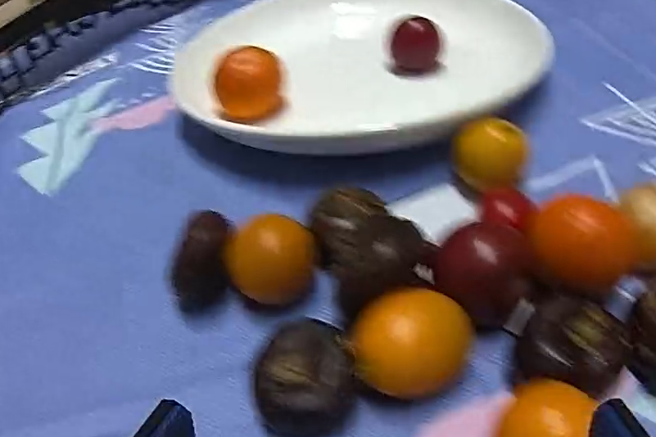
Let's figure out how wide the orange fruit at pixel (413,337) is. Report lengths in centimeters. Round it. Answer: approx. 4 cm
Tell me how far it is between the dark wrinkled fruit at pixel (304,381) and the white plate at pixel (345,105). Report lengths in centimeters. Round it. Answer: approx. 20 cm
